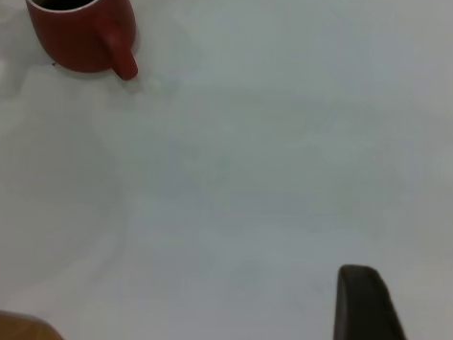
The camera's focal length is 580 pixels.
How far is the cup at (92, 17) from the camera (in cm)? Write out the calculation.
Actual span: about 9.5 cm
Edge pixels: (37, 38), (130, 3)
Apparent span = sqrt((130 - 37)^2 + (38 - 3)^2) = 99 px
Depth = focal length * actual span / apparent span = 580 * 9.5 / 99 = 55.7 cm
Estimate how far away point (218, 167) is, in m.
0.536
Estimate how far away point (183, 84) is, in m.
0.583
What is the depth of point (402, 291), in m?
0.476
